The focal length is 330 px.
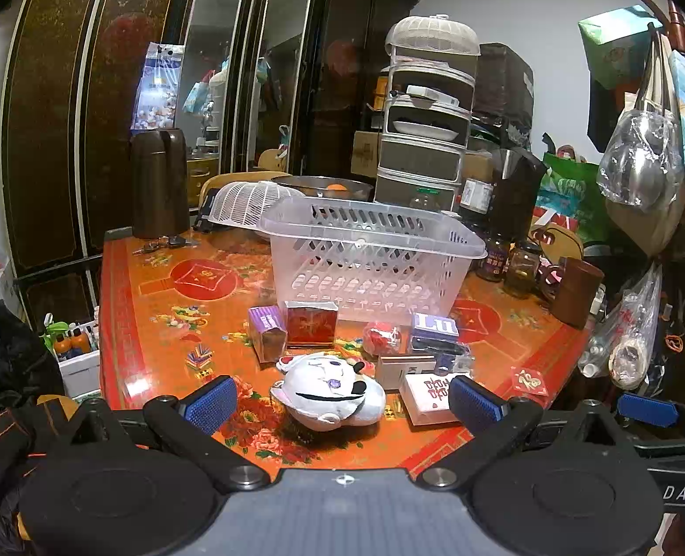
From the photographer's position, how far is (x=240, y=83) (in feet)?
3.693

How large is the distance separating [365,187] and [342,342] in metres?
0.721

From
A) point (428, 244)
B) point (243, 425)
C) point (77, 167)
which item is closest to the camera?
point (243, 425)

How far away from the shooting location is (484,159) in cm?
109.1

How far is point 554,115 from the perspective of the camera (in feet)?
3.644

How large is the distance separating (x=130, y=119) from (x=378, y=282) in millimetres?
1062

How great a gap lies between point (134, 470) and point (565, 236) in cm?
123.0

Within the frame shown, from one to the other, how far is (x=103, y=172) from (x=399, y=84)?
100.3 cm

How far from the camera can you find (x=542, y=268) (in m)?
0.572

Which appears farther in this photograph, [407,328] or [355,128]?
[355,128]

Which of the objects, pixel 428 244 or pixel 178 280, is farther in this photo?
pixel 178 280

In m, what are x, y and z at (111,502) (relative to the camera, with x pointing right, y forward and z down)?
(-0.044, 0.038, 0.041)

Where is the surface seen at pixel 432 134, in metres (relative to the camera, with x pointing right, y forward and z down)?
(0.229, 0.757, -0.370)

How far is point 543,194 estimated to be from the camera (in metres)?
1.038

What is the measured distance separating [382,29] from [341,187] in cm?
115.3

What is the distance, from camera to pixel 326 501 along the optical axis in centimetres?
5.0

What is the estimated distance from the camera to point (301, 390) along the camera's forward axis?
237mm

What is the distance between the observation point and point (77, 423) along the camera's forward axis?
0.065 m

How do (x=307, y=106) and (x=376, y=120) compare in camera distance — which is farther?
(x=376, y=120)

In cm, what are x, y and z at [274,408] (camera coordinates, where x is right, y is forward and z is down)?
(-6.3, 28.2, 12.1)

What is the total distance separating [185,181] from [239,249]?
0.256 meters

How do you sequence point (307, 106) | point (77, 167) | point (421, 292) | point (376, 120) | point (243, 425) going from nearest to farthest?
point (243, 425)
point (421, 292)
point (77, 167)
point (307, 106)
point (376, 120)

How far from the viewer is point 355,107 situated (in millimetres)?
1524
